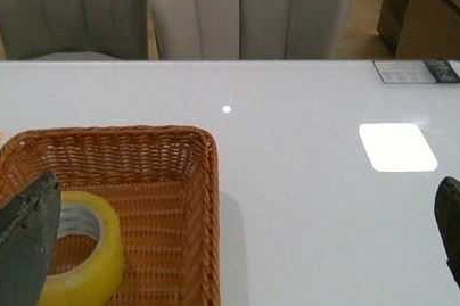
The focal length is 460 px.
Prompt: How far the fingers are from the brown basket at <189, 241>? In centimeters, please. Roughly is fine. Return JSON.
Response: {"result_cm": 39}

